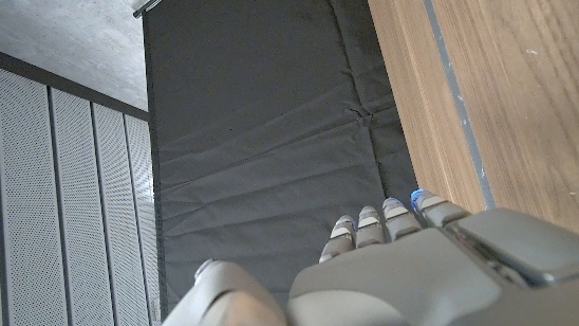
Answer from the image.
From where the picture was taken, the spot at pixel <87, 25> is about one hundred seventeen centimetres away.
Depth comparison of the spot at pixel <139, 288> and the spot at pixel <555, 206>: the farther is the spot at pixel <139, 288>.
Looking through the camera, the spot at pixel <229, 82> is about eighty-five centimetres away.
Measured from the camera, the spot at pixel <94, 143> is one hundred fifty-one centimetres away.
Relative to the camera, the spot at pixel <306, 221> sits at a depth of sixty-six centimetres.
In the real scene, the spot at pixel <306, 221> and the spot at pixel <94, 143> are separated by one hundred fifty centimetres, point to point.
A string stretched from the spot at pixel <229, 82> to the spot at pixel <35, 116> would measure one hundred fourteen centimetres.
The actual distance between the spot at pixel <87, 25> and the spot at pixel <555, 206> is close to one hundred sixty centimetres.
